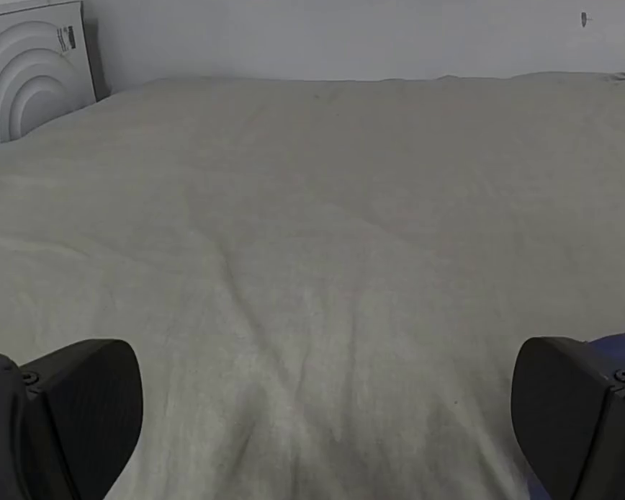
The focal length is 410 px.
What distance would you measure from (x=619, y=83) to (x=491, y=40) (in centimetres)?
39.2

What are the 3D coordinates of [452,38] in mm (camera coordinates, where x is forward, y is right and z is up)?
(999, 402, 585)

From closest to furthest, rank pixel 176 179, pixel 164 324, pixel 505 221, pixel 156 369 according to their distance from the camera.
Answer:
pixel 156 369
pixel 164 324
pixel 505 221
pixel 176 179

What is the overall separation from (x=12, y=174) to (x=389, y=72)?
99.4cm

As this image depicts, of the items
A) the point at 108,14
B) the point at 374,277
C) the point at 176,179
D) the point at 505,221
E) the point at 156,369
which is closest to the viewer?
the point at 156,369

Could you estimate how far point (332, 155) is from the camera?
57.4 centimetres

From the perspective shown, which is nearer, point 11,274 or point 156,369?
point 156,369

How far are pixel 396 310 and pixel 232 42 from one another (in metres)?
1.091

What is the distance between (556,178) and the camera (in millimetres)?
463

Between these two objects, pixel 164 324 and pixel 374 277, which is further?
pixel 374 277

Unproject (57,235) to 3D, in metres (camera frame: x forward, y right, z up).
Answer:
(0.430, -0.303, 0.003)

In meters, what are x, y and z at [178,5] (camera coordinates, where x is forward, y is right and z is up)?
(1.076, -0.439, 0.746)

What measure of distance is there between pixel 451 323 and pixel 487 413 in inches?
3.30

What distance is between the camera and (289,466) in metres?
0.225

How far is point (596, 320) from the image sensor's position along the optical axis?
278 mm

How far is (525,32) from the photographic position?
0.946 meters

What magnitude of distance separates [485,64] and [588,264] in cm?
91.5

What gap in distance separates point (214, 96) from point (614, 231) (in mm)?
870

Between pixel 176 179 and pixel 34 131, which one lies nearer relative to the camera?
pixel 176 179

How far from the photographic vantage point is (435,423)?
239 mm

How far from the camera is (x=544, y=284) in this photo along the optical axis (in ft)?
1.051

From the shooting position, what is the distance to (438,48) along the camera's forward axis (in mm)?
1024

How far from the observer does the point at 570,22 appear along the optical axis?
897 mm
